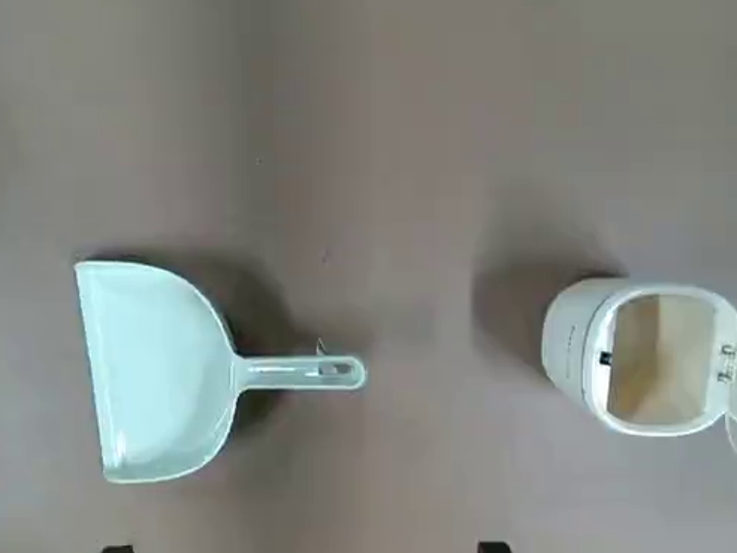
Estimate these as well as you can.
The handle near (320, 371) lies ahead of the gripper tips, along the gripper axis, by 402 millimetres.
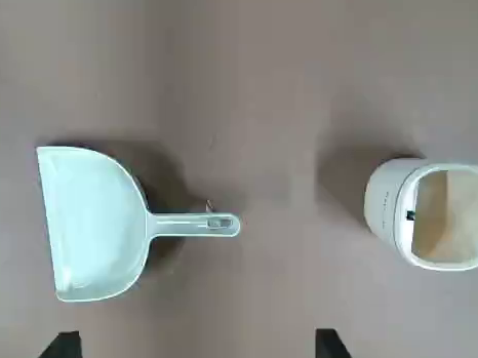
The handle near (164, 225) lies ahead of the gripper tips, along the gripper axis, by 391 millimetres.
